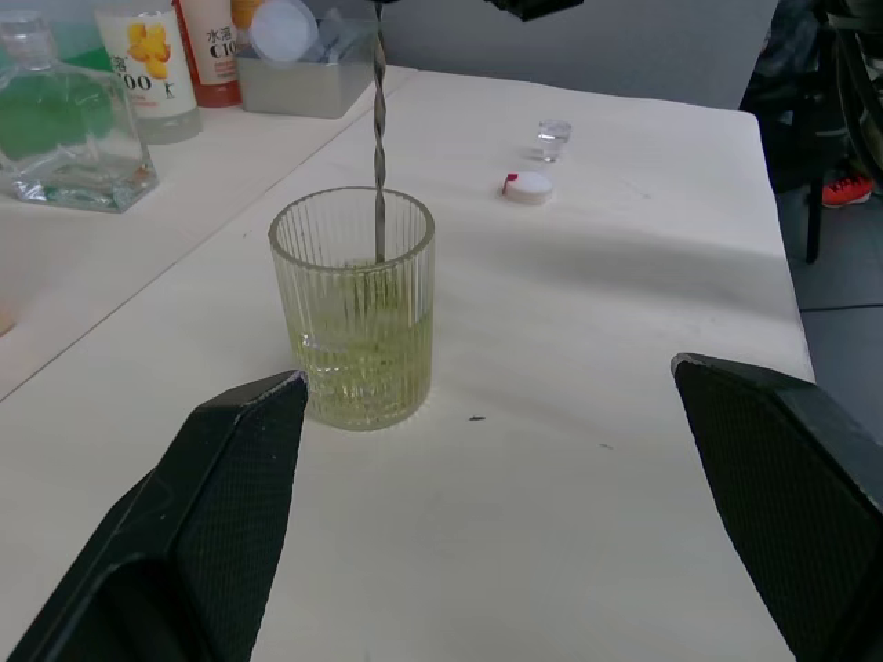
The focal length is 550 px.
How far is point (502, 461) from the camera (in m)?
0.247
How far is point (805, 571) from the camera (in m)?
0.067
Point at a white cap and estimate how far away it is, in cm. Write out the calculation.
Position in the image: (529, 186)
Edges: (506, 182), (552, 194)
Span in pixels = sqrt((552 - 506)^2 + (194 - 182)^2) = 48 px
True span ≈ 3.8 cm
Depth = focal length * true span / span in pixels = 550 * 3.8 / 48 = 43.5 cm
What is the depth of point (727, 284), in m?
0.358
